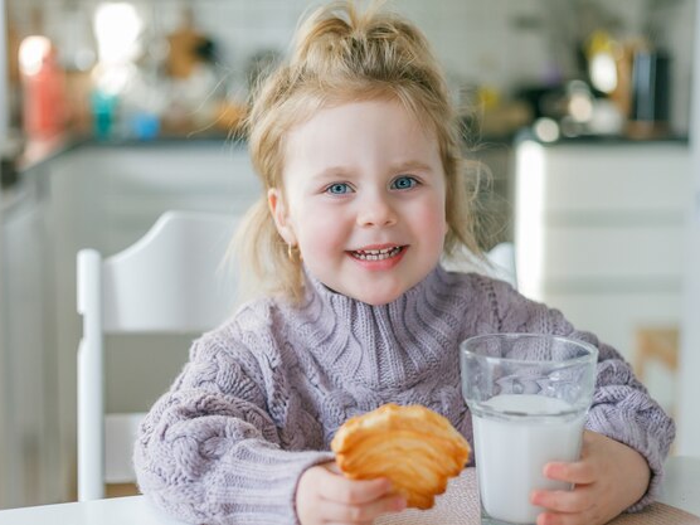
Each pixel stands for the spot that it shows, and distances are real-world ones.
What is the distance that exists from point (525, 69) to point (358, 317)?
317cm

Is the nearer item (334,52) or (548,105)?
(334,52)

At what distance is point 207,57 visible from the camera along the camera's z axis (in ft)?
13.0

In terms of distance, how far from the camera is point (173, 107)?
150 inches

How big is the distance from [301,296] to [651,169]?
2486 millimetres

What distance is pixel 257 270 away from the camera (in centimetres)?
119

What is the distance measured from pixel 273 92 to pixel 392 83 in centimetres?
12

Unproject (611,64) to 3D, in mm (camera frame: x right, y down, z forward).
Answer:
(882, -668, 3863)

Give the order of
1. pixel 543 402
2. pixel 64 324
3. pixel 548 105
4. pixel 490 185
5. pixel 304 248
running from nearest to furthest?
pixel 543 402 < pixel 304 248 < pixel 490 185 < pixel 64 324 < pixel 548 105

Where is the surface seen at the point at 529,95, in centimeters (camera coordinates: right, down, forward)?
(61, -57, 388)

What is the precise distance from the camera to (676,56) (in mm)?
3764

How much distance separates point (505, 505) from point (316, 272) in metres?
0.30

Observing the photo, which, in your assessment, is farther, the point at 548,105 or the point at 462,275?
the point at 548,105

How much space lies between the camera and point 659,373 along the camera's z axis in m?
3.29

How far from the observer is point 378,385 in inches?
41.3

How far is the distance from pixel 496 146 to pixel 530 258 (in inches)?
14.1

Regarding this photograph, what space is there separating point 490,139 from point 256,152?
244 cm

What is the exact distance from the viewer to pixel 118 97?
387 centimetres

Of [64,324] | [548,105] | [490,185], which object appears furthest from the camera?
[548,105]

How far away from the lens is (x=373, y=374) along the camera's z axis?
105 centimetres

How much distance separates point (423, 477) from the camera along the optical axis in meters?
0.76

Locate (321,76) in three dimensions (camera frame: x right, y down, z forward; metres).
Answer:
(-0.03, -0.17, 1.03)

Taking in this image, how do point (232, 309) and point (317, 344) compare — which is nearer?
point (317, 344)
